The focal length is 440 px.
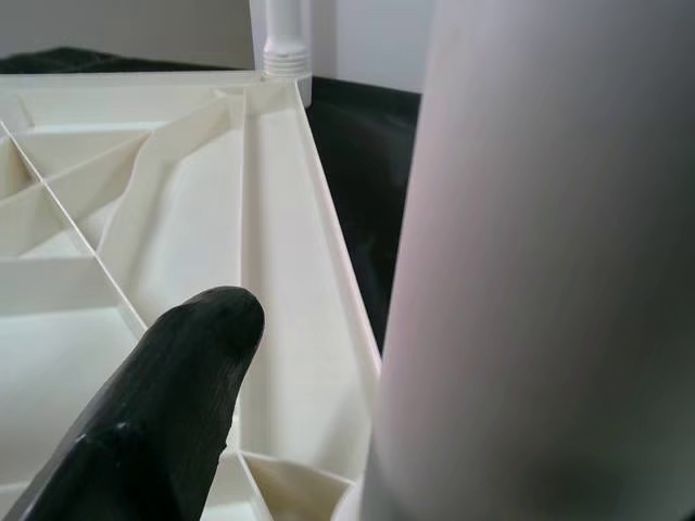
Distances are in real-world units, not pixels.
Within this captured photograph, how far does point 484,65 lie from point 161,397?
61 mm

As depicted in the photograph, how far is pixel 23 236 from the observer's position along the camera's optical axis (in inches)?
9.93

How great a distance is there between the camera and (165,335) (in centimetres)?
7.3

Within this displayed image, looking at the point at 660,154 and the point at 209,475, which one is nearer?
the point at 660,154

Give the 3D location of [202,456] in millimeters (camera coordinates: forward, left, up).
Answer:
(67, 22, -31)

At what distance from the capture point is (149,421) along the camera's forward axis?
0.060m

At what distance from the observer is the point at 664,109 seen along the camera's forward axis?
0.040 meters

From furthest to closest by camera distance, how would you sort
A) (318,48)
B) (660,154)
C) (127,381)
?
1. (318,48)
2. (127,381)
3. (660,154)

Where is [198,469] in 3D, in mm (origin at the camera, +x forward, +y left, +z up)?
(66, 23, -32)

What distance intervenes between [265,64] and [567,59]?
20.64 inches

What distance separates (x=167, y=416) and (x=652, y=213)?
0.066 metres

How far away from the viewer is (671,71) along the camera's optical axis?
0.038m

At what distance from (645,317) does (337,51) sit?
476 mm

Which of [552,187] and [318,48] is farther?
[318,48]

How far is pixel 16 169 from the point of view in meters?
0.314

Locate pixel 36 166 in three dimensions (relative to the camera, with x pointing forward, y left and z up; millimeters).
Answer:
(318, 226, 64)

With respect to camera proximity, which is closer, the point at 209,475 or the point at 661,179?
the point at 661,179

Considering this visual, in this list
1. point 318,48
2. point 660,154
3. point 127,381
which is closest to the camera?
point 660,154

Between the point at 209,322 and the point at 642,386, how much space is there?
67 mm

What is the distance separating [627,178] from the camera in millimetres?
46

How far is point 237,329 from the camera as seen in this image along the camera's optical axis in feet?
0.277

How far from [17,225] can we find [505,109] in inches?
11.72

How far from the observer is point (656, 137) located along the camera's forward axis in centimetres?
4.2
